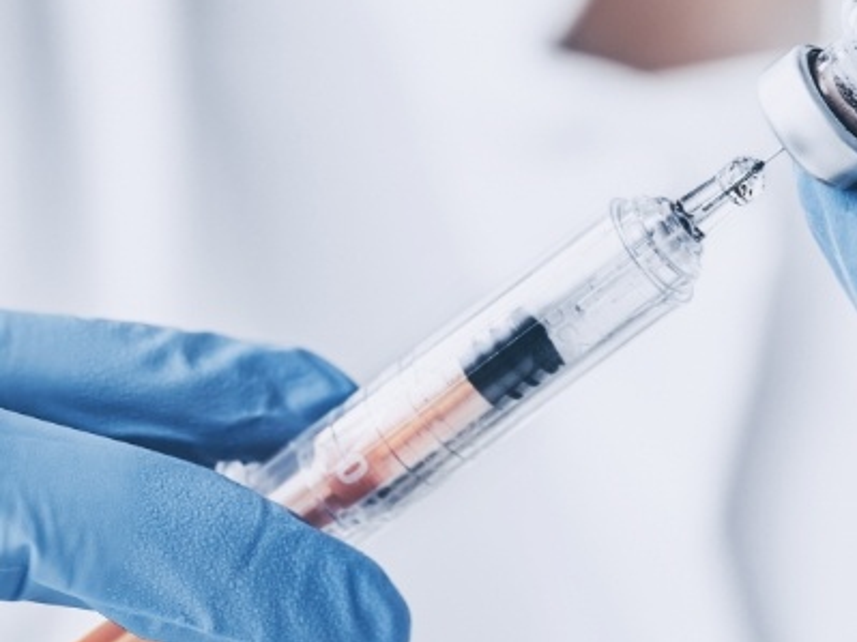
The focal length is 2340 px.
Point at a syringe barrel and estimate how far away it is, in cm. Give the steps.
Position in the image: (484, 370)
Opposite edges: (291, 507), (690, 228)
Size in pixels = √((690 − 291)² + (507 − 228)²) = 487 px
Physical size ≈ 5.0 cm
Depth = focal length × physical size ÷ size in pixels = 2340 × 5.0 ÷ 487 = 24.0 cm
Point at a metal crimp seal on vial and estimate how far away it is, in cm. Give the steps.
Position in the image: (812, 123)
Opposite edges: (772, 65), (855, 181)
Size in pixels = √((855 − 772)² + (181 − 65)²) = 143 px
Physical size ≈ 1.4 cm
Depth = focal length × physical size ÷ size in pixels = 2340 × 1.4 ÷ 143 = 22.9 cm
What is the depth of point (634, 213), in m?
0.24
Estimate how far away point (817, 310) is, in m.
0.31
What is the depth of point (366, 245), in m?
0.30
